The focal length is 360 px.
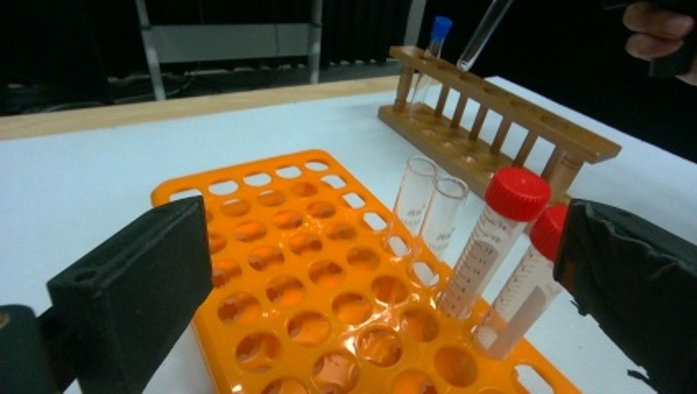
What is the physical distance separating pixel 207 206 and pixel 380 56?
8.752 ft

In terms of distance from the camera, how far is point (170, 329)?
7.1cm

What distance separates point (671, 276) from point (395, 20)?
278.5cm

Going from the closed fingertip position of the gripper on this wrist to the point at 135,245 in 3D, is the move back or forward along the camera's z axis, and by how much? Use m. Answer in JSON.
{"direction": "back", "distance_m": 0.049}

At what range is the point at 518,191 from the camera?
124 millimetres

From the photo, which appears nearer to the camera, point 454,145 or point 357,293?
point 357,293

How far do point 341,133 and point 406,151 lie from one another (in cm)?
7.6

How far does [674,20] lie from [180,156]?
0.396m

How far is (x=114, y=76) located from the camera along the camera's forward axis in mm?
1836

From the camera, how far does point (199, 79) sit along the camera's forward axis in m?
1.999

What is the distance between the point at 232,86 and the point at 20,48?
2.866 ft

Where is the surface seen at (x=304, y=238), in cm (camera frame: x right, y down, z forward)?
(-2.4, 2.3, 19.9)

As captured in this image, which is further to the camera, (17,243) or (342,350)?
(17,243)

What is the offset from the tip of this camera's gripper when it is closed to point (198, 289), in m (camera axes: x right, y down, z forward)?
(-0.044, 0.013, -0.033)

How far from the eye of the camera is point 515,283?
0.131m

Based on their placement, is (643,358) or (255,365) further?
(255,365)

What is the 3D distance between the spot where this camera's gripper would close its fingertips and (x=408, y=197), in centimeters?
6.3

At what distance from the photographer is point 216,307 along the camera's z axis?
15.5cm

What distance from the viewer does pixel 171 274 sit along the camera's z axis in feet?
0.235

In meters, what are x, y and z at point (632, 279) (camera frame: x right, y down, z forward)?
(0.052, 0.015, 0.065)

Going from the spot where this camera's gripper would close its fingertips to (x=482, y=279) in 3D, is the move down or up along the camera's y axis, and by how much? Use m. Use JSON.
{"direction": "down", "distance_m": 0.027}

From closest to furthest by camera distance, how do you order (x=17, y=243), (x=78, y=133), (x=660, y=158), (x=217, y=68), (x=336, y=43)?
(x=17, y=243) < (x=78, y=133) < (x=660, y=158) < (x=217, y=68) < (x=336, y=43)

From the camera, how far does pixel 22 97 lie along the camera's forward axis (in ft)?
5.199

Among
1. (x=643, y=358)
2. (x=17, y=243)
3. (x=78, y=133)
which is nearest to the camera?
(x=643, y=358)

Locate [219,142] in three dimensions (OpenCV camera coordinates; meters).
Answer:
(-0.129, -0.056, 0.355)

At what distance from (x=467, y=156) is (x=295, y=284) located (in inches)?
10.03

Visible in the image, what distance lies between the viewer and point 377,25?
246.7 centimetres
